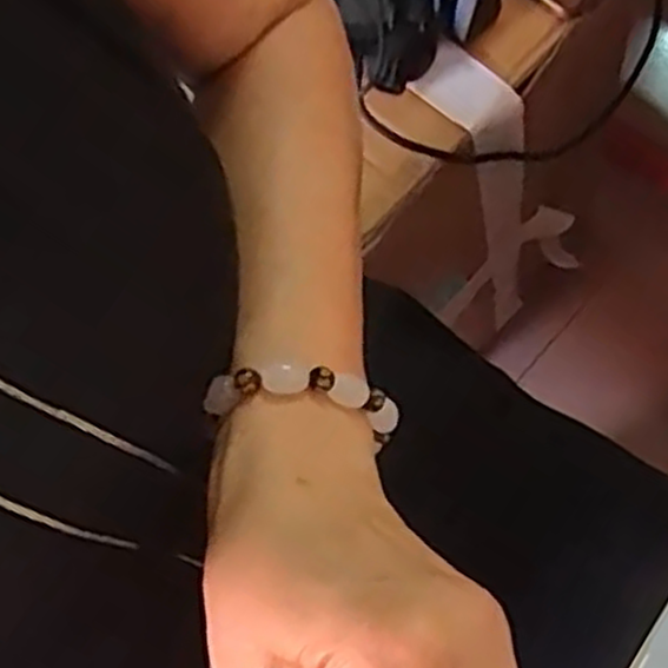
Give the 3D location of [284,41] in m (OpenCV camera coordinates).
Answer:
(-0.015, -0.104, 0.352)

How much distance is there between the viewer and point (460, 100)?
625mm

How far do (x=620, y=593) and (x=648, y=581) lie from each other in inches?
0.68

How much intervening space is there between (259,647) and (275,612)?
0.41 inches

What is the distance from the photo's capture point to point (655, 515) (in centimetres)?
49.3

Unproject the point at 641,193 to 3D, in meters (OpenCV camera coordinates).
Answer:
(0.345, -0.155, 0.990)

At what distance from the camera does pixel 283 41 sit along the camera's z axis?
1.152 ft

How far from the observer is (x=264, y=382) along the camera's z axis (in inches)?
10.77

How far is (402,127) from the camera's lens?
0.611 m

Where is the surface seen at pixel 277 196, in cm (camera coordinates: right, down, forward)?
(-1.7, -4.5, 32.1)

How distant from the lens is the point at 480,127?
61.8 cm

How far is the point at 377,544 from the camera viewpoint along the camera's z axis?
230 mm

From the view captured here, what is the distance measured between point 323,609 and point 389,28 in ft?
1.576

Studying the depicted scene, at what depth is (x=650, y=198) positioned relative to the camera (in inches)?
38.86

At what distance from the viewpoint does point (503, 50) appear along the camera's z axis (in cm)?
63.8
